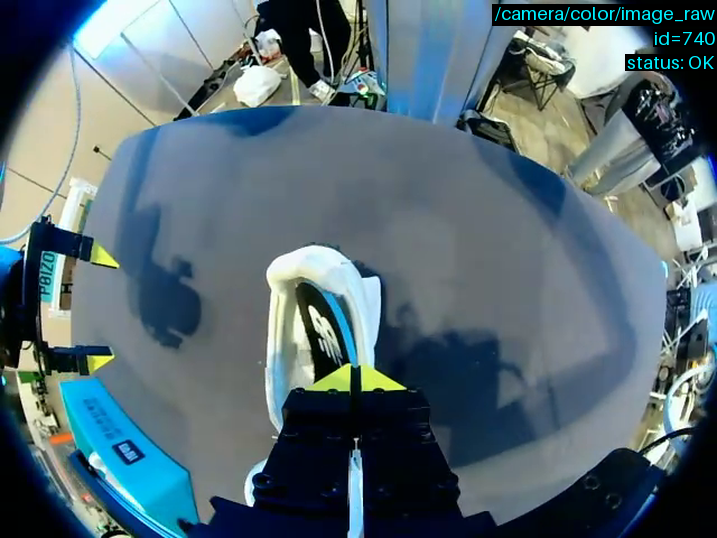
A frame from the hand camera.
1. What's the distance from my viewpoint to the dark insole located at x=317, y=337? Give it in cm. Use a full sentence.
From where the picture was taken, the dark insole located at x=317, y=337 is about 17.8 centimeters away.
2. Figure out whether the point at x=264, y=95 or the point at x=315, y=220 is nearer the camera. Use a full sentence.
Between the point at x=315, y=220 and the point at x=264, y=95, the one that comes first in depth is the point at x=315, y=220.
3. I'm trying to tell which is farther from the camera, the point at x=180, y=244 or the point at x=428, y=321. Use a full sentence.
Between the point at x=180, y=244 and the point at x=428, y=321, the more distant from the lens is the point at x=180, y=244.
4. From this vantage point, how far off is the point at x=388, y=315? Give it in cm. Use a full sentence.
From the viewpoint of this photo, the point at x=388, y=315 is 24.1 centimeters away.
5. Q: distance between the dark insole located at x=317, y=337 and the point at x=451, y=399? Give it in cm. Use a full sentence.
As the crow flies, the dark insole located at x=317, y=337 to the point at x=451, y=399 is 16.8 centimeters.
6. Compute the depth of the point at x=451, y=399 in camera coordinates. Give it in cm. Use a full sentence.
The picture puts the point at x=451, y=399 at a depth of 22.1 centimeters.
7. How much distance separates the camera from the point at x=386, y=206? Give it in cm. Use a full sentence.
The camera sees the point at x=386, y=206 at a depth of 25.8 centimeters.
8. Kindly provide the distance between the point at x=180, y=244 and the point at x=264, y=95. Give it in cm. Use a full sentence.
The direct distance between the point at x=180, y=244 and the point at x=264, y=95 works out to 156.1 centimeters.
